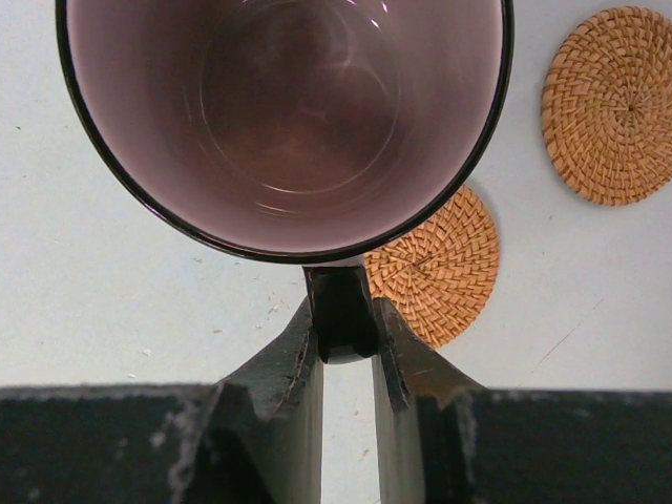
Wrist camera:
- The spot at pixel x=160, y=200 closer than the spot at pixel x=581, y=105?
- yep
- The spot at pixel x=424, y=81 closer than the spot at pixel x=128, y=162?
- nope
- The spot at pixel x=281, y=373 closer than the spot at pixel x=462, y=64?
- yep
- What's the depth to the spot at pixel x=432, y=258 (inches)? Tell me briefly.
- Roughly 9.1 inches from the viewpoint.
